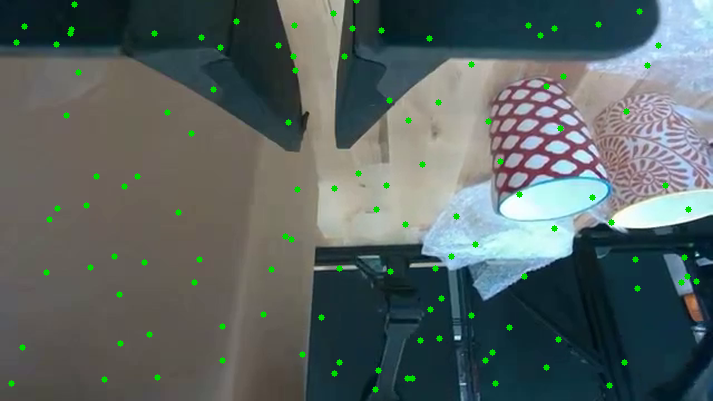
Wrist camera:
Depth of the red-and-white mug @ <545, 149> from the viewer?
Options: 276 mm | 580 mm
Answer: 276 mm
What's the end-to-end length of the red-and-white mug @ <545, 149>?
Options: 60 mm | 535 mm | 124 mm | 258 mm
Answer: 124 mm
